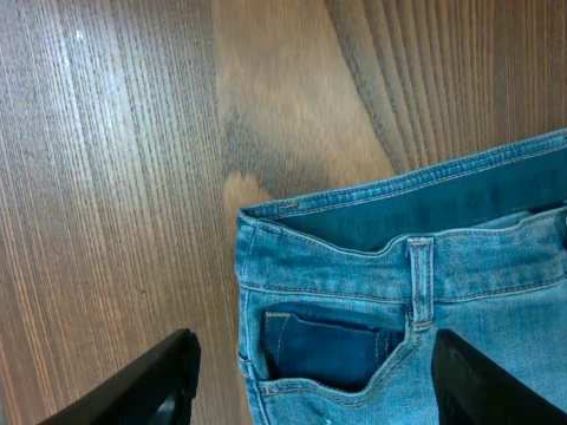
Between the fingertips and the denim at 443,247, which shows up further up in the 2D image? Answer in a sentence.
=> The denim at 443,247 is further up in the 2D image.
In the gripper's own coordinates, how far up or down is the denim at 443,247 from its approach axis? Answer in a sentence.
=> In the gripper's own frame, the vertical correction needed to align with the denim at 443,247 is 3.5 centimeters down.
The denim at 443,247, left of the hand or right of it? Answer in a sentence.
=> For the denim at 443,247, it's right.
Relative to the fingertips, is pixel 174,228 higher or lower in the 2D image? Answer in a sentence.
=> Pixel 174,228 is higher in the 2D image.
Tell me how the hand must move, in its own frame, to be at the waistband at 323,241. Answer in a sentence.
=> It's 0.4 centimeters to the right, 3.2 centimeters down and 10.8 centimeters forward in the gripper's frame.
